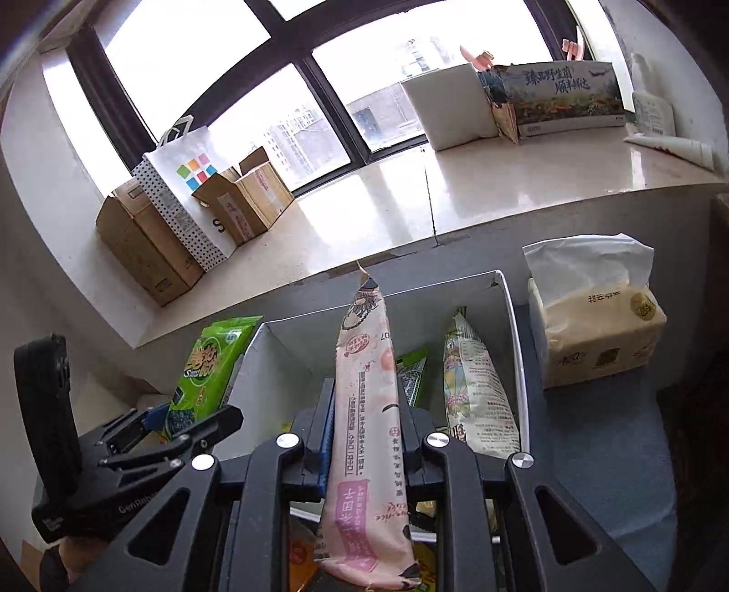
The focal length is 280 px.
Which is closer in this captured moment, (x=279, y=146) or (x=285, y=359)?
(x=285, y=359)

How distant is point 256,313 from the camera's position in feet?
1.41

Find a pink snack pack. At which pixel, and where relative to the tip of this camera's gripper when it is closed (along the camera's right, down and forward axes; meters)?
[369,410], offset (0.002, -0.006, -0.043)

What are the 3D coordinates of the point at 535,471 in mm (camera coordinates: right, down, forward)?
(47, 41, 55)

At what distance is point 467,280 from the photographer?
23.5 cm

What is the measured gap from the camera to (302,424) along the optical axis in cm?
8.8

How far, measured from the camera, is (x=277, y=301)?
401mm

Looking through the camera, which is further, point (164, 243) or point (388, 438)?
point (164, 243)

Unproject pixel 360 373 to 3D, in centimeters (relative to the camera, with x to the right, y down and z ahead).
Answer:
(0.0, 2.1, 10.1)

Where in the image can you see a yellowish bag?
(478, 401)

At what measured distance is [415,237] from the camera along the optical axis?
0.31 m

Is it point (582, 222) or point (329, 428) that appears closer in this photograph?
point (329, 428)

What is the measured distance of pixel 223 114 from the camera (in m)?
0.67

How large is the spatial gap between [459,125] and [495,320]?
1.560 feet

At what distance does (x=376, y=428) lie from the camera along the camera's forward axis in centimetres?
7.9

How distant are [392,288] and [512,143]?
15.35 inches

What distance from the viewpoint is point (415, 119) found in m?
0.65

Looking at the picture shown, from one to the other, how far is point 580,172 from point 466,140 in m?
0.32

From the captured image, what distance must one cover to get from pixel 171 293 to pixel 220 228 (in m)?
0.27
